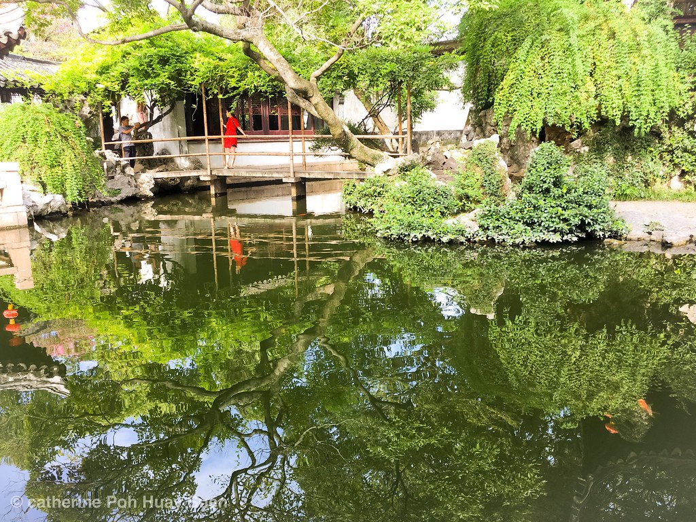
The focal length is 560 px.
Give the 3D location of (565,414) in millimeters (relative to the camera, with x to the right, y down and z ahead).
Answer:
(1533, 1084, 3977)

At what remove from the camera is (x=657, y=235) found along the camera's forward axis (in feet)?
29.8

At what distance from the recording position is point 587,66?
405 inches

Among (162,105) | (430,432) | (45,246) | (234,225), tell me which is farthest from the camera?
(162,105)

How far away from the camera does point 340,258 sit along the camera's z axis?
8703mm

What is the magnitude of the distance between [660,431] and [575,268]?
429 cm

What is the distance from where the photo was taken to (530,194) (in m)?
9.17

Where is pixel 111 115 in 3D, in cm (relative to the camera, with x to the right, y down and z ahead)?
(-698, -427, 1664)

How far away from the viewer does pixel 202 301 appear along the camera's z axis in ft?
21.7

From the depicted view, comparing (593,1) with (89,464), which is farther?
(593,1)

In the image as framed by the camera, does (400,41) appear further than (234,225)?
No

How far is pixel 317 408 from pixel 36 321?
12.1 ft

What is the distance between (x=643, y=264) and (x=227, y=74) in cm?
1115

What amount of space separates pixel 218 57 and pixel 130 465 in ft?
42.7

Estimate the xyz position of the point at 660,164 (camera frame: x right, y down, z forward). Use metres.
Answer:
(6.31, -1.94, 11.39)

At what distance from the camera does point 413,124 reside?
2016 cm

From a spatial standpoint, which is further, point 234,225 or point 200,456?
point 234,225

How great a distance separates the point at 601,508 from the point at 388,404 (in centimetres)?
159

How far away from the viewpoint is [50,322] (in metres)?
6.02

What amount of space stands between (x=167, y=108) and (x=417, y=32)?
408 inches

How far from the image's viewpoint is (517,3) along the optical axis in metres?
10.9

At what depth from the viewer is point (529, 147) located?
11.4 metres

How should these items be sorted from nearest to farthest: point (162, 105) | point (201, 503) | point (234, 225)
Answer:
1. point (201, 503)
2. point (234, 225)
3. point (162, 105)
